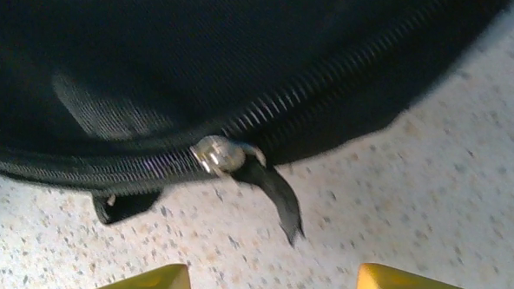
Judging by the picture, is the zipper track at (339, 75) right of the gripper or left of it?
1) right
2) left
1
To bring the bag at (154, 67) to the zipper track at (339, 75), should the robot move it toward the left or the right side of the image?
1) right
2) left
1
